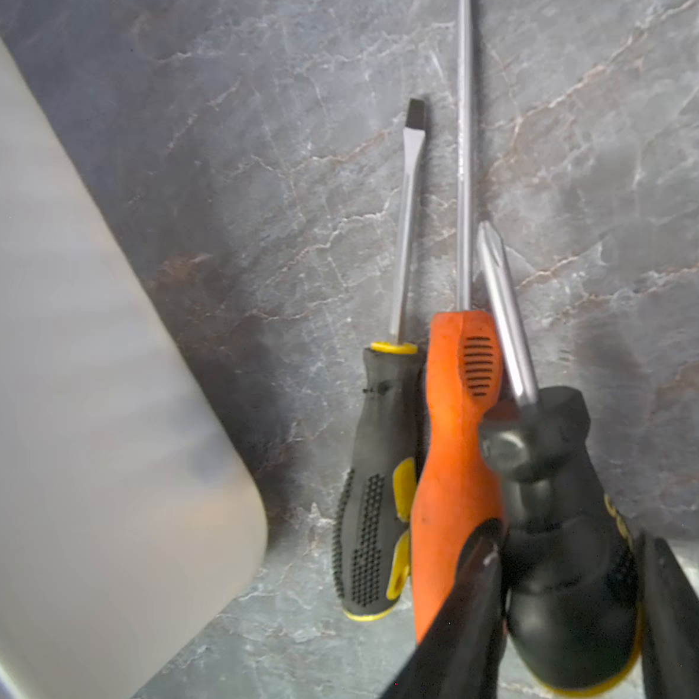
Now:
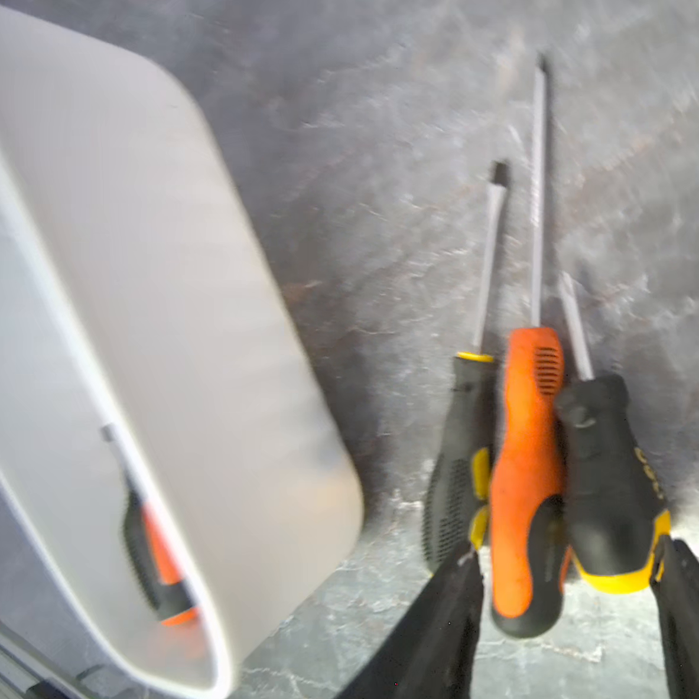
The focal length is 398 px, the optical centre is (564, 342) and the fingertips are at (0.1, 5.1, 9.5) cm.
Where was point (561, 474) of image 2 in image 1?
[497, 495]
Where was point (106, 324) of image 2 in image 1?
out of view
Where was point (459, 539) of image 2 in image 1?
[377, 572]
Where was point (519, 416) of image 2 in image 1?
[444, 424]
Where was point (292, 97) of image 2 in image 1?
[160, 16]
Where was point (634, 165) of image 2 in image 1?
[584, 102]
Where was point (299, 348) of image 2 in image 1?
[166, 335]
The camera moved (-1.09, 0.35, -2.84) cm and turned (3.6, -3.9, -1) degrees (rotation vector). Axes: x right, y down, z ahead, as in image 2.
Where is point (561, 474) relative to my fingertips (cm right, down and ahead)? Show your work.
Same point in image 1: (497, 495)
Lens distortion: small
Without the rotation = (497, 495) rotated by (-3.6, 3.9, 1) degrees = (520, 522)
Shift in y = 522 - 474 = 48 px
Pixels from centre = 522 - 342 = 180 px
Depth = (focal length × move down - pixels from centre × move ahead) / shift = (398 × 0.35 - 180 × (-2.84)) / 48 = (139.3 - (-511.2)) / 48 = 650.5 / 48 = 13.6 cm
Right of the camera ≈ -0.1 cm
Down from the camera ≈ 4.2 cm
From the fingertips = (right, down, depth) - fingertips = (-0.1, 4.2, 13.6) - (0.1, 5.1, 9.5) = (-0.2, -0.9, 4.1) cm
Would the fingertips close on that exact spot? no
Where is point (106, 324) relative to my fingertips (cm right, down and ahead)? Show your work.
Same point in image 1: out of view, so can't triangulate
Depth by eye ≈ 11.5 cm
Right of the camera = (x - centre x) × depth / focal length = (106 - 564) × 11.5 / 398 = -13.2 cm
Down from the camera = (y - centre y) × depth / focal length = (324 - 342) × 11.5 / 398 = -0.5 cm
From the fingertips = (right, down, depth) - fingertips = (-13.2, -0.5, 11.5) - (0.1, 5.1, 9.5) = (-13.3, -5.6, 2.0) cm
Would the fingertips close on that exact spot? no
